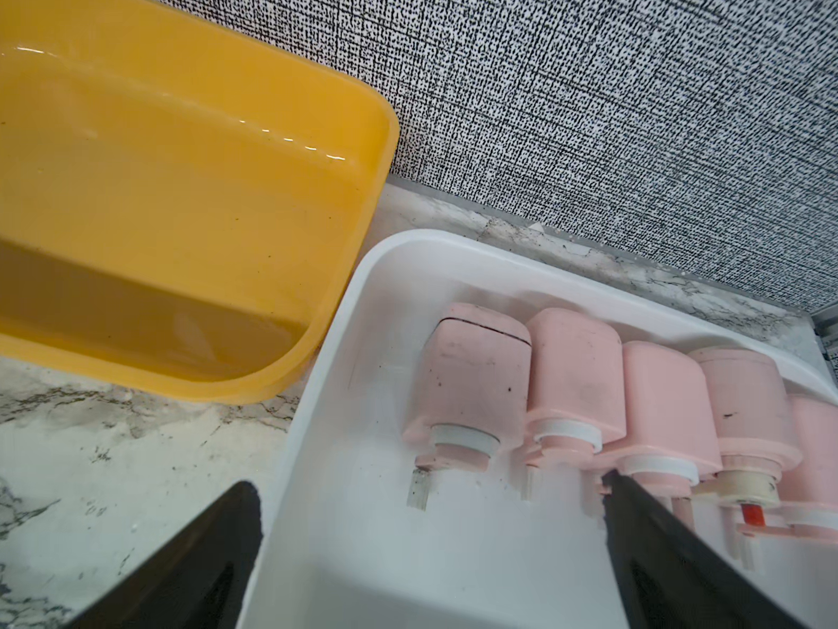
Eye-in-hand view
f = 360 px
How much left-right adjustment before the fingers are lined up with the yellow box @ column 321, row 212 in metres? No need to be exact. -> 0.10 m to the left
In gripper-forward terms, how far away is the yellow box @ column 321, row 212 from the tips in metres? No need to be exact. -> 0.25 m
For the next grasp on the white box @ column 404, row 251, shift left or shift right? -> left
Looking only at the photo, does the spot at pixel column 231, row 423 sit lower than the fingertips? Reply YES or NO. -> NO
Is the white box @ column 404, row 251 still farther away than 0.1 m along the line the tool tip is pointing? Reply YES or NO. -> YES
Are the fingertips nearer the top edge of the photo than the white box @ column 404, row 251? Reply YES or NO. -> NO
